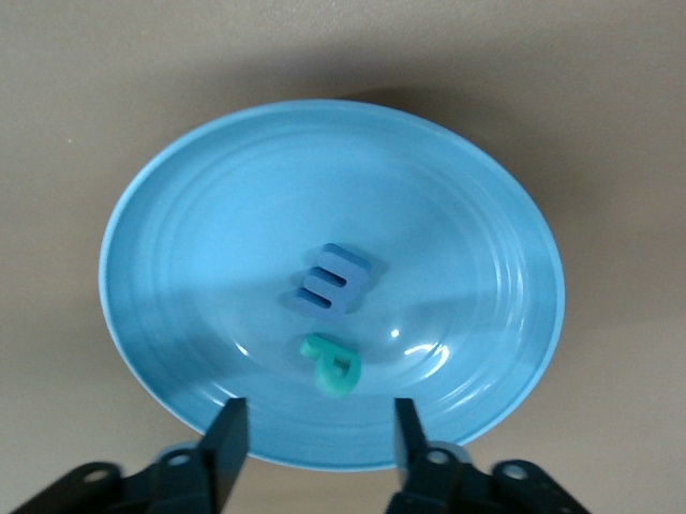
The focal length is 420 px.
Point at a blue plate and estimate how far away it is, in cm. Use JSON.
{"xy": [214, 213], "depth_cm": 17.5}
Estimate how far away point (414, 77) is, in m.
0.153
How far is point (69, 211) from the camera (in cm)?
18.7
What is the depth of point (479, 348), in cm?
20.2
